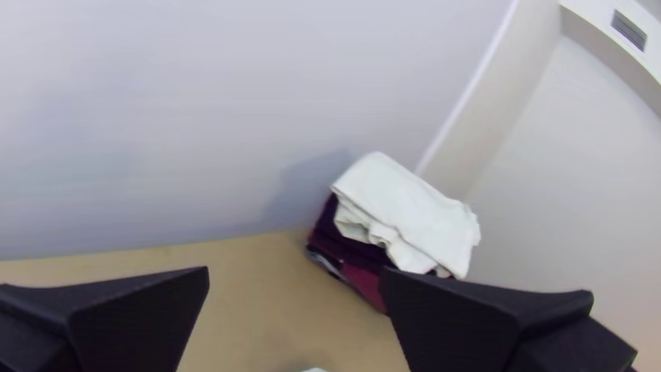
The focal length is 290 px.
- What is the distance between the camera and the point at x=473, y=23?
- 676 millimeters
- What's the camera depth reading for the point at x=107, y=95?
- 301 millimeters
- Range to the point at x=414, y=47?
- 613 millimeters
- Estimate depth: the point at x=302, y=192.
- 720 millimeters
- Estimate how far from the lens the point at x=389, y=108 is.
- 711 millimeters
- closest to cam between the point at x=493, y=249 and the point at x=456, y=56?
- The point at x=456, y=56
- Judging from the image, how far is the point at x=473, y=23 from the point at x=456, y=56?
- 123 millimeters
